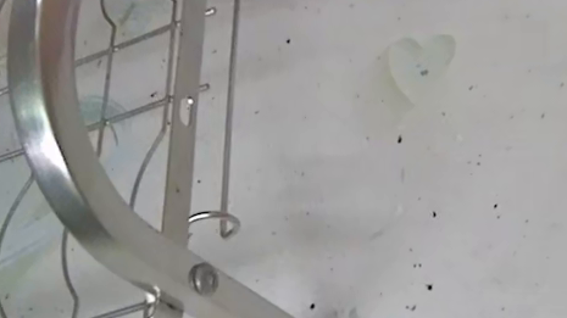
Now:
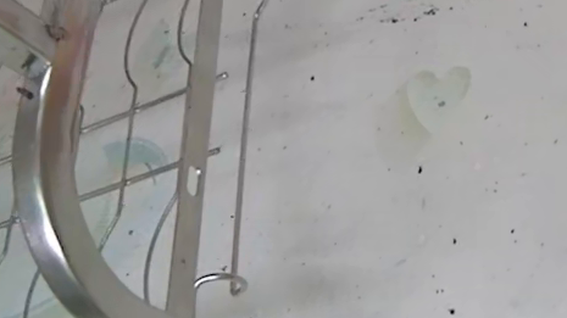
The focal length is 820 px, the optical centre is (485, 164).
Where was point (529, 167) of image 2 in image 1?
[515, 141]
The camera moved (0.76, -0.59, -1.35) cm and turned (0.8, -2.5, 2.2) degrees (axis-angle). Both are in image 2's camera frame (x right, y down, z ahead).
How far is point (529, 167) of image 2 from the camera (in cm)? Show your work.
Same point in image 1: (515, 141)
Lens distortion: small
Corrected for the turn = (515, 141) rotated by (-0.8, 2.5, -2.2) degrees = (550, 151)
Disparity in x = 550 − 529 = 21 px
Pixels from centre = 550 − 485 = 65 px
Depth = (focal length × move right − pixels from centre × move ahead) / disparity = (820 × 0.76 − 65 × (-1.35)) / 21 = (623.2 − (-87.75)) / 21 = 710.95 / 21 = 33.9 cm
